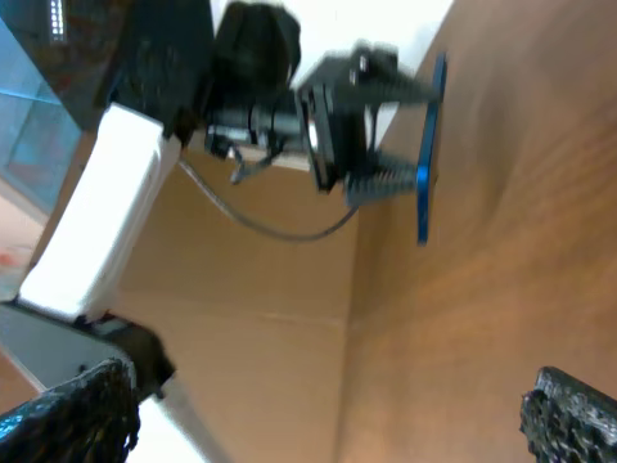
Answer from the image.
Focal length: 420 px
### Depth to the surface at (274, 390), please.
It's roughly 967 mm from the lens.

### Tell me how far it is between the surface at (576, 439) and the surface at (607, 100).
That's roughly 266 mm.

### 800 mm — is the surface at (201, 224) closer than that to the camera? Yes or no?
No.

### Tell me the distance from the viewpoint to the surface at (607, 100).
Approximately 260 mm.

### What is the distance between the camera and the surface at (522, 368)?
About 306 mm.

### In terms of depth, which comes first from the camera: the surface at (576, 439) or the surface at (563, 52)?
Going with the surface at (576, 439).

